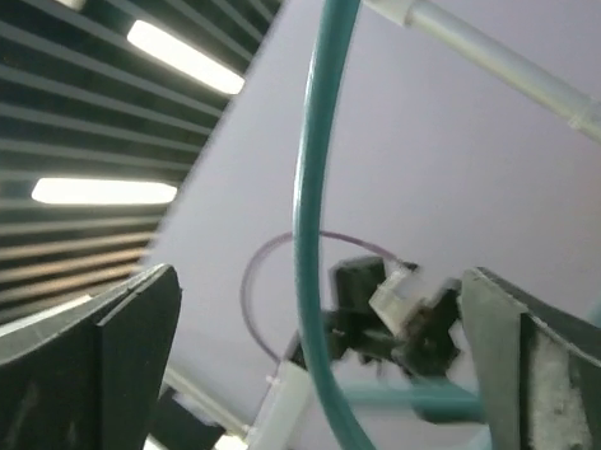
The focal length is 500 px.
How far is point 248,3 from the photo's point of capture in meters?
3.158

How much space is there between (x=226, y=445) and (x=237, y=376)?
0.267 metres

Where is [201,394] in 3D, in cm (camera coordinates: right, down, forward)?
(-20.0, 34.8, 105.1)

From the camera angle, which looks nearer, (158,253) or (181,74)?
(158,253)

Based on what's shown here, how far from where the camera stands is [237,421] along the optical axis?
40.70 inches

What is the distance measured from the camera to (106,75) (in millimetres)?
2507

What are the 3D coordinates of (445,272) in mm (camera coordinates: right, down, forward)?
(265, 87, 901)

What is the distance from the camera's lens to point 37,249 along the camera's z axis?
9.445 feet

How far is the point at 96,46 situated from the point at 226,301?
1.822 m

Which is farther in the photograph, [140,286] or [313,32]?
[313,32]

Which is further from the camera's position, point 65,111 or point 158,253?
point 65,111

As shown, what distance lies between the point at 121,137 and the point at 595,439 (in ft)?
10.034

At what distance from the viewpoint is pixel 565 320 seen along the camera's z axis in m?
0.093

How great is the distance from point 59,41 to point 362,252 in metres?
1.866

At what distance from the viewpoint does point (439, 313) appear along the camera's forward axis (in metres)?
0.570

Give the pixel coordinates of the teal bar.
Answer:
[302, 165]

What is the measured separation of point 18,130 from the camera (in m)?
2.274

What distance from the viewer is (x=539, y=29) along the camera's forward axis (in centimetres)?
80.7
